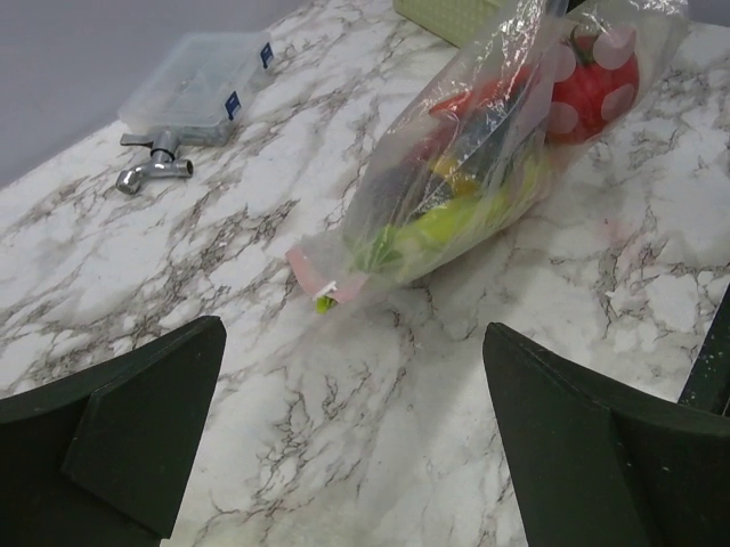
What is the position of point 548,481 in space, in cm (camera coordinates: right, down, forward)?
(3.9, 4.4, 9.6)

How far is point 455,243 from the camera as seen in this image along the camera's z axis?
0.268m

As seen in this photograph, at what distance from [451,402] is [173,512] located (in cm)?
24.5

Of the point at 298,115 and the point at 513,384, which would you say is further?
the point at 298,115

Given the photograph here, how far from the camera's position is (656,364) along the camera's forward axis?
0.331m

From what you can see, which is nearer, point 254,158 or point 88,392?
point 88,392

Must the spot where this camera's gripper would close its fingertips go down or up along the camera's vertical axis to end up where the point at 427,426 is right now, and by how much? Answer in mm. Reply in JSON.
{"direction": "down", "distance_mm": 88}

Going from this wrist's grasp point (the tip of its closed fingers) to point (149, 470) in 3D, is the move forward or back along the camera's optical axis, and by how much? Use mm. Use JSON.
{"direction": "back", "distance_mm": 48}

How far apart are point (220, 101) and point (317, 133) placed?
0.394 feet

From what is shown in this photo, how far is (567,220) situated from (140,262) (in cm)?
42.0

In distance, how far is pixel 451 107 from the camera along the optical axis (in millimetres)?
270

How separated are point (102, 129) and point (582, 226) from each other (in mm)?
609

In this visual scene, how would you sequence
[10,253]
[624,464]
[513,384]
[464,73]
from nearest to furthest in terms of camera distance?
1. [624,464]
2. [513,384]
3. [464,73]
4. [10,253]

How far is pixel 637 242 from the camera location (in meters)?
0.398

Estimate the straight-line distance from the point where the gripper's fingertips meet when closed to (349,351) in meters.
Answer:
0.219

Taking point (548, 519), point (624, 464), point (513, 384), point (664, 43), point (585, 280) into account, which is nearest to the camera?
point (624, 464)

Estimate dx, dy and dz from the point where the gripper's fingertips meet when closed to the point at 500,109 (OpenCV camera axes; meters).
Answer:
(0.084, -0.118, 0.113)

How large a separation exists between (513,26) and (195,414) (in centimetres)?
28.3

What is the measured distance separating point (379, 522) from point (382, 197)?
0.208 m

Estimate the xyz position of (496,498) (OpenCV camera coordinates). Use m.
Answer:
(0.084, 0.144, 0.290)

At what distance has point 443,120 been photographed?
265 mm

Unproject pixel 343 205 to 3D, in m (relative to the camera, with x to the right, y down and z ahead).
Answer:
(-0.025, -0.076, 0.464)

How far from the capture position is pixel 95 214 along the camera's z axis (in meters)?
0.497

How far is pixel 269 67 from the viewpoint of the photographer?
0.614 metres

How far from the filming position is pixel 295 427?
0.331m

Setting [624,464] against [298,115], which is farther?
[298,115]

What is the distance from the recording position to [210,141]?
543 millimetres
